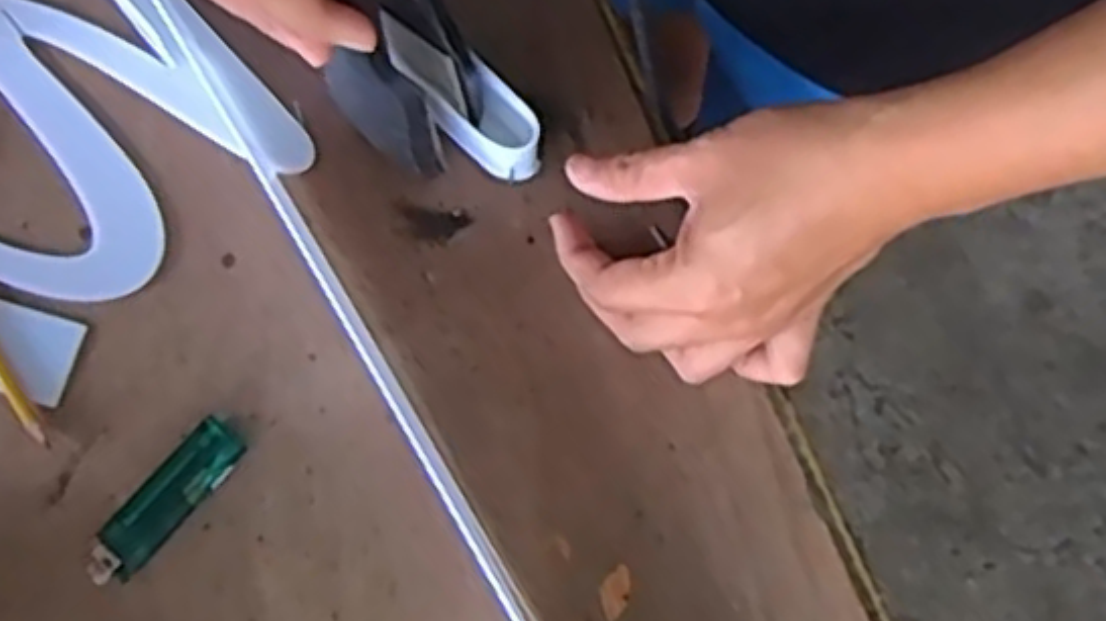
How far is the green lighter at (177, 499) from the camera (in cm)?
51.0
